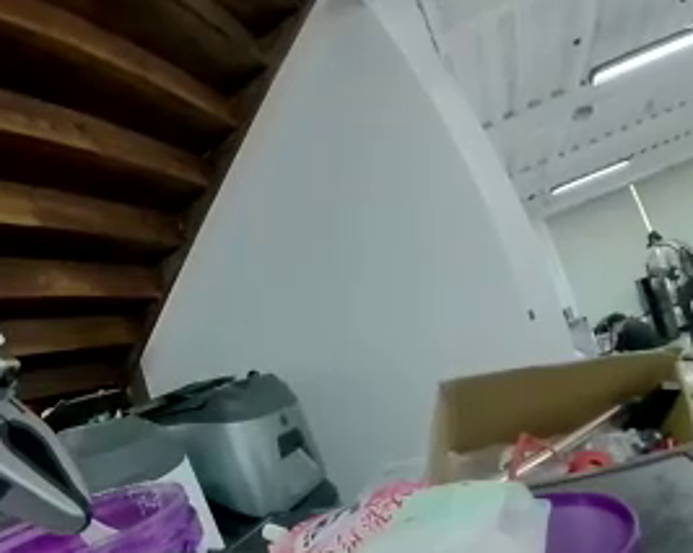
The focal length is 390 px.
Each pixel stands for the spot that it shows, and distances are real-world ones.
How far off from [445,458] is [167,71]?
4.851 feet

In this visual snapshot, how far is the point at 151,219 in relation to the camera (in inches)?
60.97

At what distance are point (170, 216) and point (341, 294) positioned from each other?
858mm

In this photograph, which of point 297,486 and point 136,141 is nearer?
point 297,486

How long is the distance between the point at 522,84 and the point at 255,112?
8.587ft

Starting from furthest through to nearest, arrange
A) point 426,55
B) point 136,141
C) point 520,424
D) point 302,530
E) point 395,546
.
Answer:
point 426,55
point 136,141
point 520,424
point 302,530
point 395,546

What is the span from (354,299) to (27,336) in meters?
1.33

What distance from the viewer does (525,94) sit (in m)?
3.46

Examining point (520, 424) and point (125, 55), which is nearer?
point (520, 424)

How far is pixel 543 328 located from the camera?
151.4cm

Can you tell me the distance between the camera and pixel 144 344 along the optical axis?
177.3cm

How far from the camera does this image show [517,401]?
0.88m

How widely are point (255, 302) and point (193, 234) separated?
0.44 meters

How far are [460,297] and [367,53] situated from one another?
994 mm

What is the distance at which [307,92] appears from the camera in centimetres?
159.6

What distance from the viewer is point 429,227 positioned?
1470 millimetres

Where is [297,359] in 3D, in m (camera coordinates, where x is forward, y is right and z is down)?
(1.541, -0.187, 0.327)

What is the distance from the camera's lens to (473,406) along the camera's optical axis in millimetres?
902

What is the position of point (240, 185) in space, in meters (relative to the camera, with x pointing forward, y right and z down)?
(1.651, -0.433, -0.398)

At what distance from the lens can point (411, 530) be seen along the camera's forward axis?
0.27m

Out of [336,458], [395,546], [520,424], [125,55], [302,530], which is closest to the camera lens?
[395,546]

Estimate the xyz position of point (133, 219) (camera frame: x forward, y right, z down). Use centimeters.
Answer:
(144.6, -83.7, -26.5)

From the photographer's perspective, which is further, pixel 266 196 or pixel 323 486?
pixel 266 196
